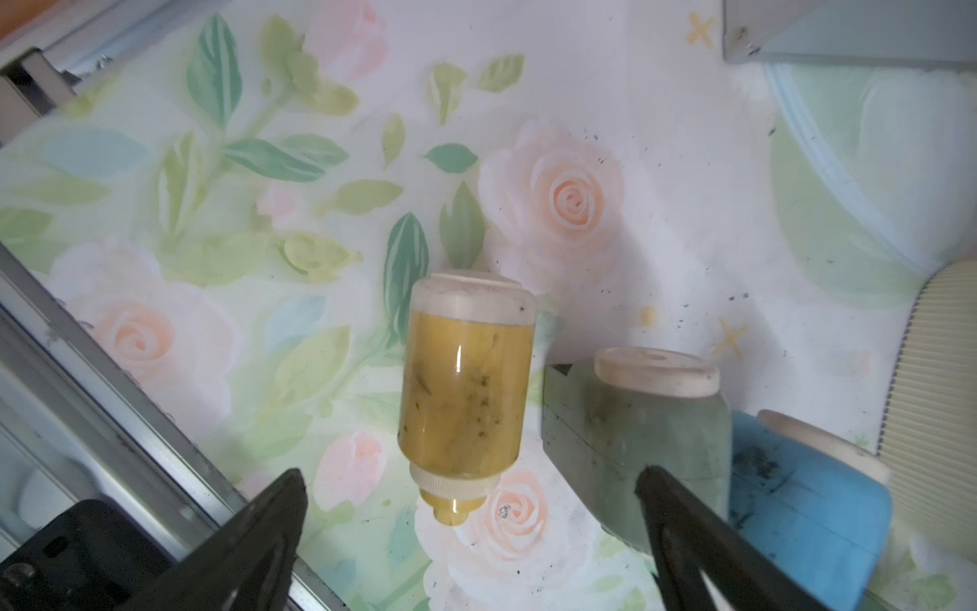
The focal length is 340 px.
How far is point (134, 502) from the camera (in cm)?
17.3
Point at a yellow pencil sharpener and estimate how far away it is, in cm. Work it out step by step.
Location: (464, 392)
Endpoints: (402, 393), (525, 405)
Span in pixels = √((525 - 402)² + (405 - 393)²) = 124 px
Actual span ≈ 4.5 cm
Distance from the camera = focal length · actual span / span in pixels = 340 · 4.5 / 124 = 12.3 cm
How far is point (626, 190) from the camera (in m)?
0.21
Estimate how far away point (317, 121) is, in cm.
18.2
